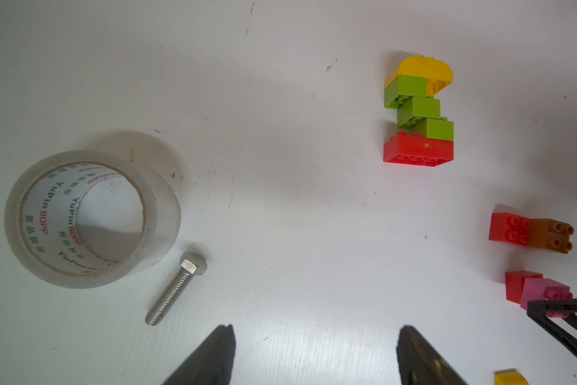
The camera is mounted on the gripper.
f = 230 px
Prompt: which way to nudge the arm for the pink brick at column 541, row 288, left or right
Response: right

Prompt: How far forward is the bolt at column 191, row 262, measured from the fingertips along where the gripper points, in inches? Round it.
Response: roughly 4 inches

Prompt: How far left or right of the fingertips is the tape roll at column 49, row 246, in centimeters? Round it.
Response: 20 centimeters to the left

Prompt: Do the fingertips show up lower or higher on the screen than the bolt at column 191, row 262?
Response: lower

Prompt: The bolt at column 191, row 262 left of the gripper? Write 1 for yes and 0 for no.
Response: 1

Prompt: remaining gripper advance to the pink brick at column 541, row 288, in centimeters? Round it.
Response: roughly 12 centimeters

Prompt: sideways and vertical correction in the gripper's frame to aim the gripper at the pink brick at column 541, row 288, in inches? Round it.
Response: 9 inches to the right, then 4 inches down

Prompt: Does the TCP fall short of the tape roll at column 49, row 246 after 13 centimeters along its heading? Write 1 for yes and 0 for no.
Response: 0

